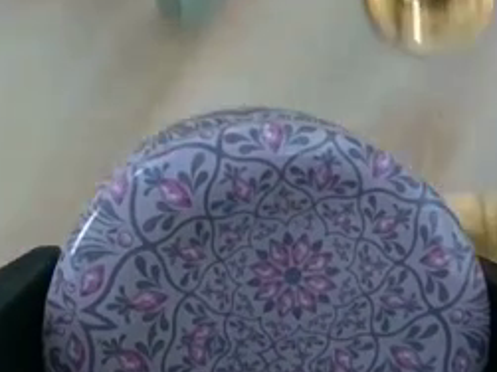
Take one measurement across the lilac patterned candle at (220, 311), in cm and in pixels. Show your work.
Real size ≈ 6.2 cm
Edges: (46, 311), (488, 311)
Size in pixels = 488 - 46 = 442 px
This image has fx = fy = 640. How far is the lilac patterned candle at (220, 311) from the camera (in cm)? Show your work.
Distance from the camera = focal length × real size / size in pixels = 640 × 6.2 / 442 = 9.0 cm
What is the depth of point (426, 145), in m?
0.33
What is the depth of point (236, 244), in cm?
8.9
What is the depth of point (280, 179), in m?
0.09
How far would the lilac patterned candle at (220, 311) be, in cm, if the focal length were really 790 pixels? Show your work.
Distance from the camera = focal length × real size / size in pixels = 790 × 6.2 / 442 = 11.1 cm
